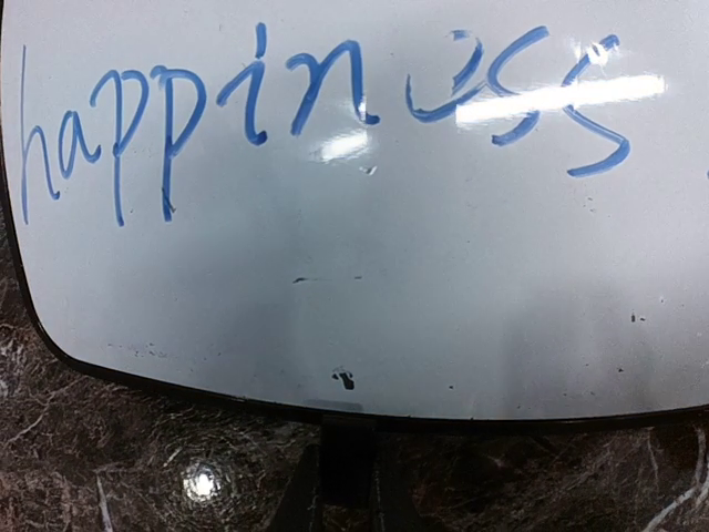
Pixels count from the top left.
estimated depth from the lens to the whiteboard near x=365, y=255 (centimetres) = 8.3
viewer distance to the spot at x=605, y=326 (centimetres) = 8.1
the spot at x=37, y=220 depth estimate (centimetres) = 9.3
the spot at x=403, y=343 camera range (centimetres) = 8.5
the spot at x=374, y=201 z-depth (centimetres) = 7.9
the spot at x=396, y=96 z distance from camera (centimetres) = 7.2
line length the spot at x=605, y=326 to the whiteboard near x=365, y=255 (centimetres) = 6.5
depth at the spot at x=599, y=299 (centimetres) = 8.1
